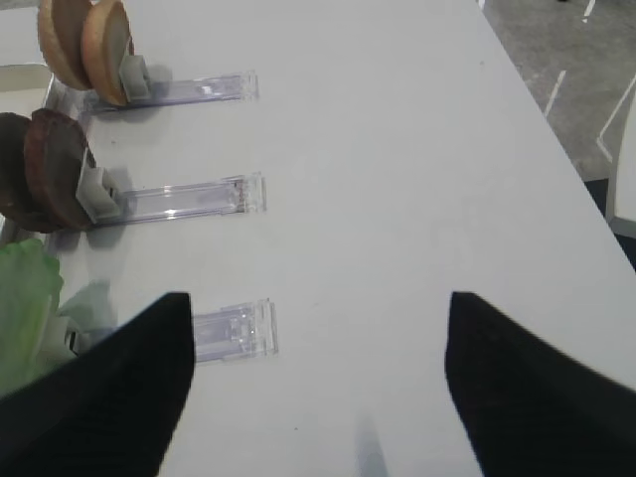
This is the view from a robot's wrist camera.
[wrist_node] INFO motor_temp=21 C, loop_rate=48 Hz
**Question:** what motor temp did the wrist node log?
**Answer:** The wrist node logged a motor temp of 21 C.

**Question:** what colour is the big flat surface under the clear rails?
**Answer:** white

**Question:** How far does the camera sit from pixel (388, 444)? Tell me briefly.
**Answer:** Looks like 298 millimetres.

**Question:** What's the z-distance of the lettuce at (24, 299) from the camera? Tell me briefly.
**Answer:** Estimated at 289 millimetres.

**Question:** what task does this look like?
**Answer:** probably assembling a burger

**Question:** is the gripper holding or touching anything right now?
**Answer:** No, there's nothing between the fingers and they don't appear to be touching anything.

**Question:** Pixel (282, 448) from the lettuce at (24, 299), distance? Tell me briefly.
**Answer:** I get 178 millimetres.

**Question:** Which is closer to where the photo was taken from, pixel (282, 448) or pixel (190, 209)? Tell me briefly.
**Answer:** Pixel (282, 448), I think.

